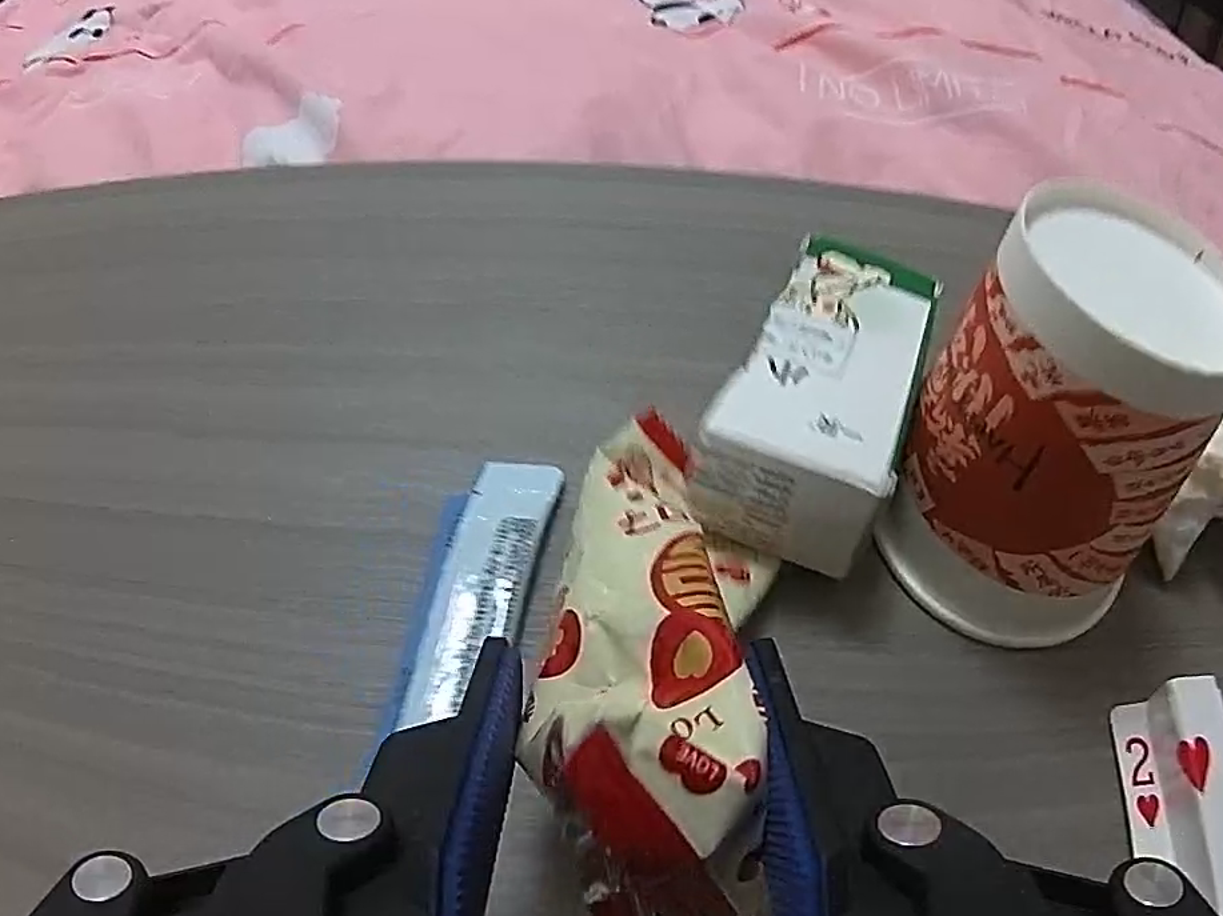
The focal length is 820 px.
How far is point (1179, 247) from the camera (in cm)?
13.0
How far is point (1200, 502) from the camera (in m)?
0.16
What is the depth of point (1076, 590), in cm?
15.1
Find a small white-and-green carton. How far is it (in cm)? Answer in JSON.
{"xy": [823, 412], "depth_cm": 16.1}
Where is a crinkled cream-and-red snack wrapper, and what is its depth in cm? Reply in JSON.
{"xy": [656, 679], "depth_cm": 10.2}
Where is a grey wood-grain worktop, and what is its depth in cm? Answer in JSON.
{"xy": [23, 506], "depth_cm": 18.0}
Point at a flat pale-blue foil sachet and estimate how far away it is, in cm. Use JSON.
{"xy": [476, 599], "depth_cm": 16.6}
